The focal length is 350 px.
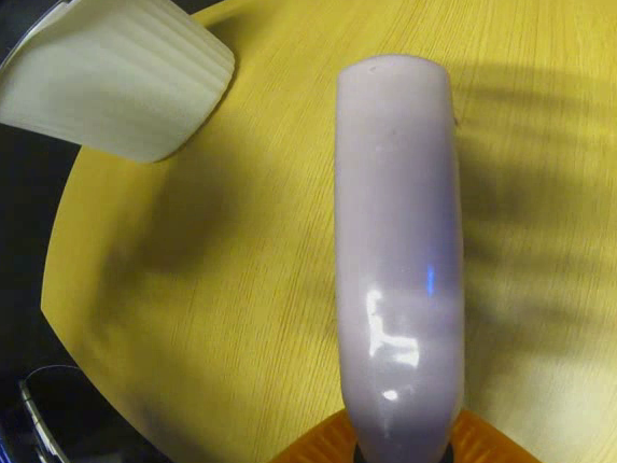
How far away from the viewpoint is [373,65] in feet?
0.31

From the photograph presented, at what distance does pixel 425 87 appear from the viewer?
0.09 metres

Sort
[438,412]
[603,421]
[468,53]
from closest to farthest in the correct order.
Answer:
[438,412], [603,421], [468,53]

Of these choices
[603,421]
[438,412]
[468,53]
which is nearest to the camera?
[438,412]

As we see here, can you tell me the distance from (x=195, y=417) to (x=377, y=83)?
0.34m

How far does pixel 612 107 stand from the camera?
0.476ft

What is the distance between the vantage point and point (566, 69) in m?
0.16

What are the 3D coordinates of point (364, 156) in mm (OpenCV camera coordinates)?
(14, -23, 91)

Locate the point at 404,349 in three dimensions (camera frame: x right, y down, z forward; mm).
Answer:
(23, 34, 79)

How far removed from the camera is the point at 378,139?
0.09 meters

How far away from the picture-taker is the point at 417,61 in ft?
0.30

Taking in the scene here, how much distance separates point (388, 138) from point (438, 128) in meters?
0.02

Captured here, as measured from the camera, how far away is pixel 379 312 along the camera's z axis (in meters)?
0.08

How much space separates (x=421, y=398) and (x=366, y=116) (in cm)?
9.0

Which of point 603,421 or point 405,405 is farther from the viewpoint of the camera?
point 603,421

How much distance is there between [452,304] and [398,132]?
0.178 ft

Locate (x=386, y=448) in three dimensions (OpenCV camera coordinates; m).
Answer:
(0.019, 0.070, 0.079)

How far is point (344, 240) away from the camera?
0.302 ft

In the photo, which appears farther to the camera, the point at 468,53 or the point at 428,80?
the point at 468,53

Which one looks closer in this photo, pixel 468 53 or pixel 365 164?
pixel 365 164

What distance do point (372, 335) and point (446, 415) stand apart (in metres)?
0.04

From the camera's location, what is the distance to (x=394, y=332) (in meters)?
0.08
